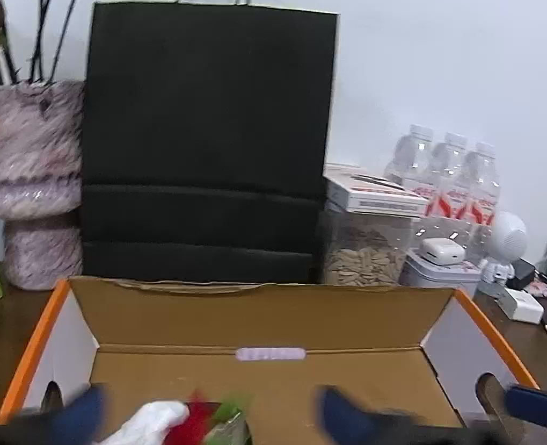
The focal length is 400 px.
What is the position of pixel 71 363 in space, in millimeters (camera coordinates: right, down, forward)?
(-134, 91, 229)

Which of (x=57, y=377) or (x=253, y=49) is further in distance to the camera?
(x=253, y=49)

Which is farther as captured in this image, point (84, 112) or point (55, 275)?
point (55, 275)

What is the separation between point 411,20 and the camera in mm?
491

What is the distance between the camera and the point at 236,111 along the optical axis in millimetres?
388

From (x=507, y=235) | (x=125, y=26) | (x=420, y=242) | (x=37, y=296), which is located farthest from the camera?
(x=507, y=235)

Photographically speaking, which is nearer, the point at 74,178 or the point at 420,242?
the point at 74,178

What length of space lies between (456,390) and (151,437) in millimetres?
245

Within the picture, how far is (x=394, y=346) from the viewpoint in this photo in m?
0.339

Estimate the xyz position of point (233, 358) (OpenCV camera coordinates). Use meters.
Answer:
(-0.031, 0.108, 0.303)

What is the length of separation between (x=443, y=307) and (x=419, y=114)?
314 mm

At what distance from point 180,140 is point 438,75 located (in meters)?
0.385

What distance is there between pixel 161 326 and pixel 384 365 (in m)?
0.191

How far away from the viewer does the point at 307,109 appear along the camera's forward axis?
0.392 metres

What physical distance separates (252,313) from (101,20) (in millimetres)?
319

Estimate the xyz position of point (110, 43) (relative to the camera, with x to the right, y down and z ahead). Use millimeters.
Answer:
(-152, -186, 349)

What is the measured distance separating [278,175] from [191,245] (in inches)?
4.63

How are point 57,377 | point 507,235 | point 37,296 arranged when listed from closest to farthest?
point 57,377 < point 37,296 < point 507,235

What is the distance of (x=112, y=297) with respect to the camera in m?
0.270

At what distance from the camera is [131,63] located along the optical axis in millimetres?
358

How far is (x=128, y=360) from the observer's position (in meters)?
0.280

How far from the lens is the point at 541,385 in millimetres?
351

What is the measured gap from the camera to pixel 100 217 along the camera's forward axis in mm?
392
